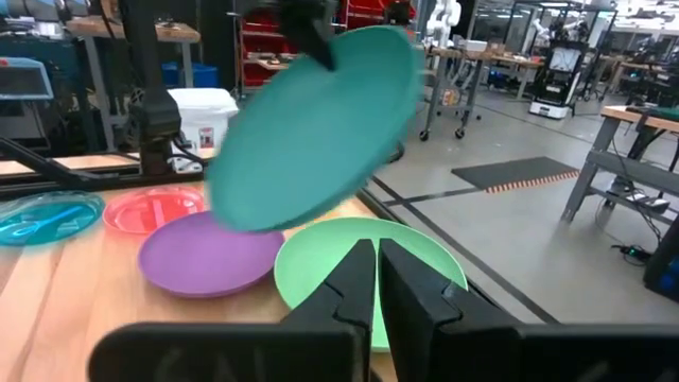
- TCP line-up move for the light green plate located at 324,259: Left by 34 millimeters and down by 203 millimeters.
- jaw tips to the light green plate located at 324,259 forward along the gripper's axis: 323 millimeters.
